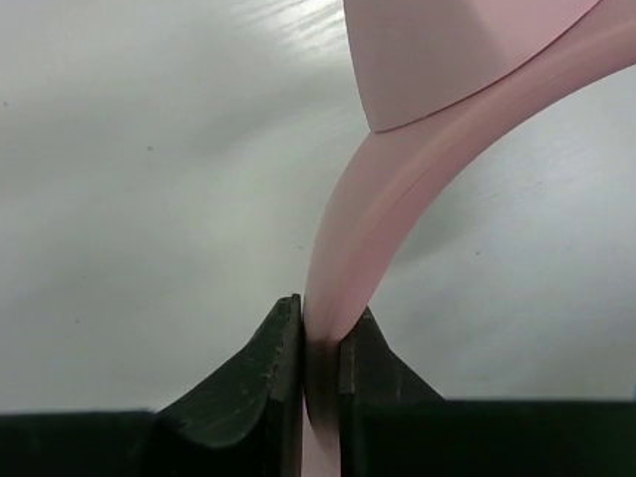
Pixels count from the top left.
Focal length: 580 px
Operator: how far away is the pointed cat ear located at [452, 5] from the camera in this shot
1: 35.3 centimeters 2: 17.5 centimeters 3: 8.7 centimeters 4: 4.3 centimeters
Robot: 3
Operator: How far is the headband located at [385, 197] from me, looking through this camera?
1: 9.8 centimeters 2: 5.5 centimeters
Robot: 1
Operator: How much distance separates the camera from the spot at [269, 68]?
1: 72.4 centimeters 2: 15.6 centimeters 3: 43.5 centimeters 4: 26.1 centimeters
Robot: 4
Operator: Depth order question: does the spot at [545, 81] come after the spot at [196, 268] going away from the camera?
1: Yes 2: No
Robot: 2
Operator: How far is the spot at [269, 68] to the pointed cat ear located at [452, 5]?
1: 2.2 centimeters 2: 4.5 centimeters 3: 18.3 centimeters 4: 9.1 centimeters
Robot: 3
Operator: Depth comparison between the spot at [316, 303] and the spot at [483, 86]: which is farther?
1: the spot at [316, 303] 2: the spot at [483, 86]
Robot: 1
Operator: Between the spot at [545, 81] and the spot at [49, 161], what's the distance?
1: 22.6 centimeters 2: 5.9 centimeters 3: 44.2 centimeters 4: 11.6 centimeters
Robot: 1
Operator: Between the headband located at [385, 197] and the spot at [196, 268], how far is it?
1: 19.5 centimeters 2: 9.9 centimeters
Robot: 1
